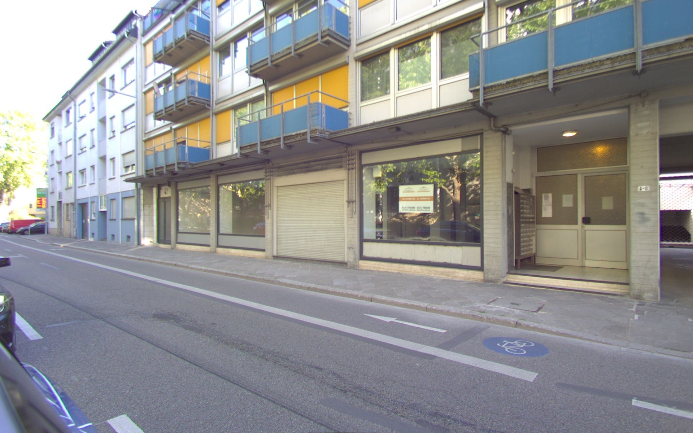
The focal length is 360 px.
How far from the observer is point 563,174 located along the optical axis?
915cm

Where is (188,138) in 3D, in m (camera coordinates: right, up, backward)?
(-7.34, 3.62, -17.34)

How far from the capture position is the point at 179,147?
1489cm

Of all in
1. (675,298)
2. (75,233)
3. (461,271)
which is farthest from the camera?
(75,233)

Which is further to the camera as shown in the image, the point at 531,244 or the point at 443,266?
the point at 531,244

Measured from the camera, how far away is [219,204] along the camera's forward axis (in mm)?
15854

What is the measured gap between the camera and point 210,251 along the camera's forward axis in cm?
1580

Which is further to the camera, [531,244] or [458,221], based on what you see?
[458,221]

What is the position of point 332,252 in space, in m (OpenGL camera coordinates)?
(-0.25, -1.12, -11.13)

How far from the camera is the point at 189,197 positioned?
1894 centimetres

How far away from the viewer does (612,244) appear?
8.48 metres

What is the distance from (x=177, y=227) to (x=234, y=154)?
7550 mm

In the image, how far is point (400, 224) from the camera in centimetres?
1951

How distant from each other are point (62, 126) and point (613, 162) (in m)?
43.2

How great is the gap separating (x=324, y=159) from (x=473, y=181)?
8421 millimetres

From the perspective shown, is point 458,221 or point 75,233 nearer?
point 458,221

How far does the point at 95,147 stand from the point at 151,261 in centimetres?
1869

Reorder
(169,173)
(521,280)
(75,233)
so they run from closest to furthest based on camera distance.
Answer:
(521,280) → (169,173) → (75,233)

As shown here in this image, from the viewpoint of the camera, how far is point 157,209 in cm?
1980

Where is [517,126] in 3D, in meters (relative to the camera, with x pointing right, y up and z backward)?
(3.81, 1.86, -7.77)

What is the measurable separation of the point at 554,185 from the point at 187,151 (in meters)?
13.4

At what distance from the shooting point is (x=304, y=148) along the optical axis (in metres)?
11.0

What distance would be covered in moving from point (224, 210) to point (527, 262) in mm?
12148
